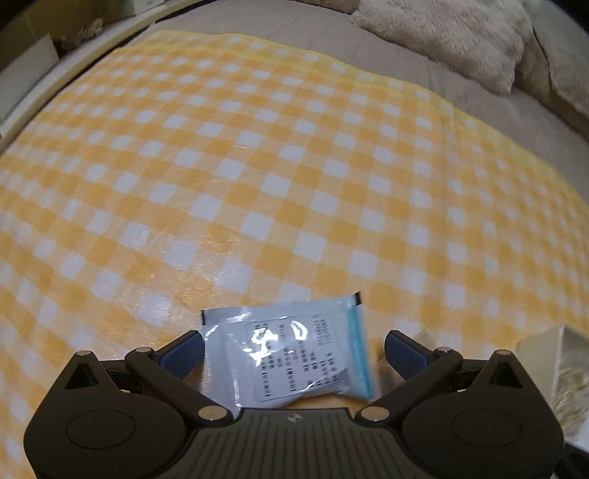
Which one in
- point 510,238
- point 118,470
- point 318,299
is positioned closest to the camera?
point 118,470

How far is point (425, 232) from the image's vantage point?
20.8 cm

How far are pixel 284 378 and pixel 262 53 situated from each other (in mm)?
381

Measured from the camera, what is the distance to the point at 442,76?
1.119 feet

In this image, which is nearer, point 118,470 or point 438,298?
point 118,470

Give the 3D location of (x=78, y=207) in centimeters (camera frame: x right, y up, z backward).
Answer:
(-17.8, 5.0, -17.2)

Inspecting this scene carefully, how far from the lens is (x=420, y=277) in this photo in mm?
191

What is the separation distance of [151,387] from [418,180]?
0.25 meters

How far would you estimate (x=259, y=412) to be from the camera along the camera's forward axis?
62mm

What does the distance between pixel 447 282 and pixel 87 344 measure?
0.26m

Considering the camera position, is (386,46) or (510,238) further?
(386,46)

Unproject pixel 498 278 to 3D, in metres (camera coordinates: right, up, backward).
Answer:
(0.180, -0.009, -0.195)

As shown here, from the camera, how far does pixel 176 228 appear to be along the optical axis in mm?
179

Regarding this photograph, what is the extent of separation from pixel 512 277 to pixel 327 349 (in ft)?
0.63

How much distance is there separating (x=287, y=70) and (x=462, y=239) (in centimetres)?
27.8

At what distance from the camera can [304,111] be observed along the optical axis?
0.819ft

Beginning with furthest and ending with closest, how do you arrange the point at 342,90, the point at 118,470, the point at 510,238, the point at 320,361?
the point at 342,90 → the point at 510,238 → the point at 320,361 → the point at 118,470

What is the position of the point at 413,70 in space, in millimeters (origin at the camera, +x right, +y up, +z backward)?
(193, 321, -331)

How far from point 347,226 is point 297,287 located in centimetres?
6.2

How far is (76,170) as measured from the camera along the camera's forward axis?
18.4 cm

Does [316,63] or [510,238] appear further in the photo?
[316,63]

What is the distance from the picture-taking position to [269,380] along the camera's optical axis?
0.14 meters

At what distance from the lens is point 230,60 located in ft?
0.90
